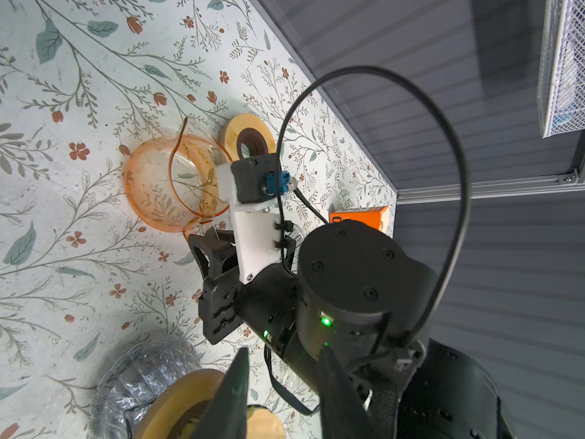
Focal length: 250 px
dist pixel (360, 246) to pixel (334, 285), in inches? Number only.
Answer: 1.1
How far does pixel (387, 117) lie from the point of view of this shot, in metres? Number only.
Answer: 0.636
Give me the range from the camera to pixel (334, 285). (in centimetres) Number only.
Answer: 11.8
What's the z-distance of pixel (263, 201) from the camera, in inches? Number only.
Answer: 7.3
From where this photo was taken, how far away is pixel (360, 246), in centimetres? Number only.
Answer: 13.5
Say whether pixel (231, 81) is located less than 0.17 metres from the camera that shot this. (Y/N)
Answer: N.
